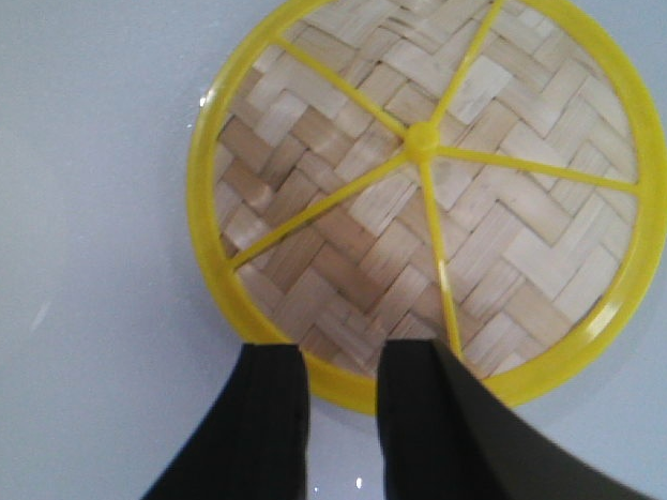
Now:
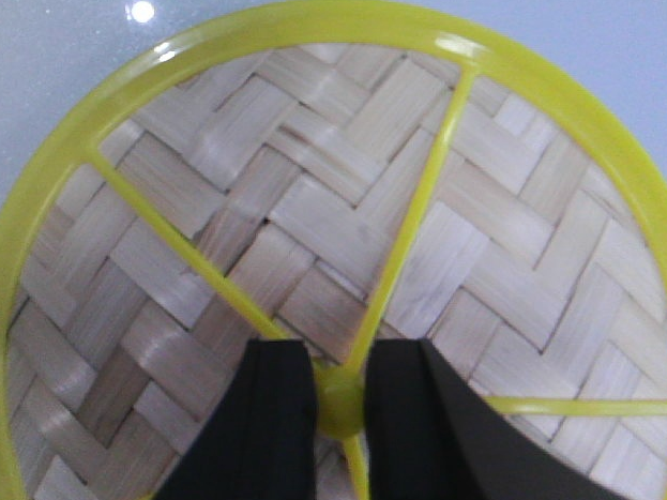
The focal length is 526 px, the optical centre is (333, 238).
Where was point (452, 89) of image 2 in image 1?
[491, 2]
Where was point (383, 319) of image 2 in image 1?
[447, 110]
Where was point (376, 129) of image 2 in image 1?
[445, 20]
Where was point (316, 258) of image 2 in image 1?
[408, 80]
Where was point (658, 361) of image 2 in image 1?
[624, 158]
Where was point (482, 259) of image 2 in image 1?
[508, 86]
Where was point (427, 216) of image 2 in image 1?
[475, 62]
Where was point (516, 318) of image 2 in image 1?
[528, 119]
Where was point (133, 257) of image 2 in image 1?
[300, 85]
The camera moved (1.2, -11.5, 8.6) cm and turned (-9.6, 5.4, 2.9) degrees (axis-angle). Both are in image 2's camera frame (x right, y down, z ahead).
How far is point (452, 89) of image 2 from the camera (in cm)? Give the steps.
In image 1: (491, 2)
Lens distortion: small
With the camera's turn undone = (491, 2) rotated by (9.6, -5.4, -2.9) degrees = (436, -114)
Shift in y = -114 − 89 = -203 px
Pixels from centre = -114 − 238 = -352 px
Depth = (focal length × move down − pixels from centre × move ahead) ÷ shift = (526 × (-11.5) − (-352) × 8.6) ÷ (-203) = (-6049 − (-3027.2)) ÷ (-203) = -3021.8 ÷ (-203) = 14.9 cm
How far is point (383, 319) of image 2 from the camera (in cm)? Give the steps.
In image 1: (447, 110)
Lens distortion: small
With the camera's turn undone = (447, 110) rotated by (9.6, -5.4, -2.9) degrees = (392, 10)
Shift in y = 10 − 319 = -309 px
Pixels from centre = 10 − 238 = -228 px
Depth = (focal length × move down − pixels from centre × move ahead) ÷ shift = (526 × (-11.5) − (-228) × 8.6) ÷ (-309) = (-6049 − (-1960.8)) ÷ (-309) = -4088.2 ÷ (-309) = 13.2 cm
